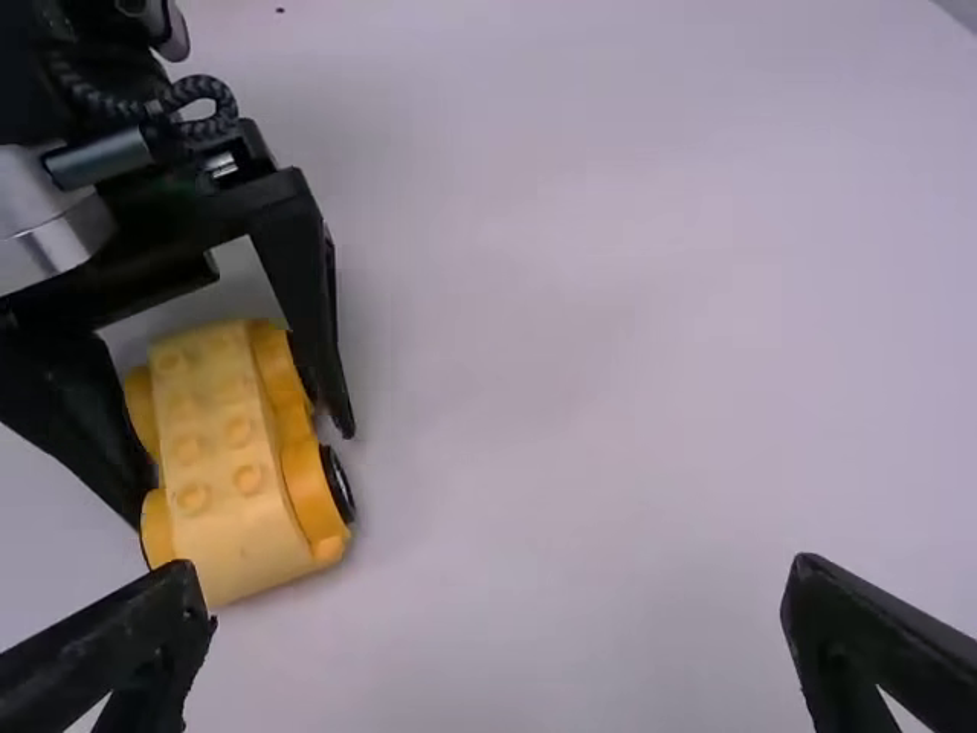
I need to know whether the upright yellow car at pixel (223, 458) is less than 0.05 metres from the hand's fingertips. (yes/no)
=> No.
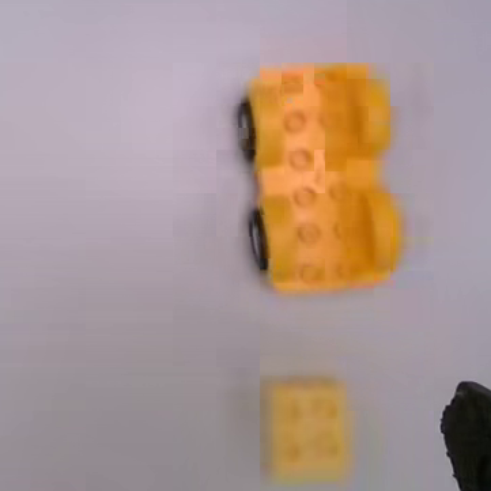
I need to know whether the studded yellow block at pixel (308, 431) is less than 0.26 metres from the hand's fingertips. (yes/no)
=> Yes.
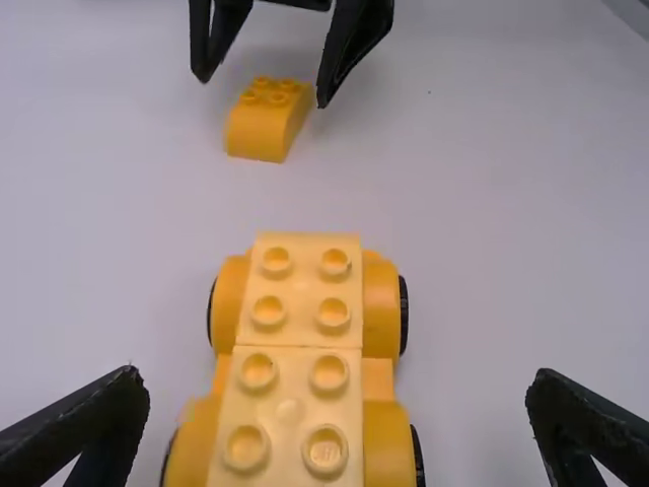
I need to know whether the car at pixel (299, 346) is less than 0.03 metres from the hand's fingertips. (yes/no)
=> Yes.
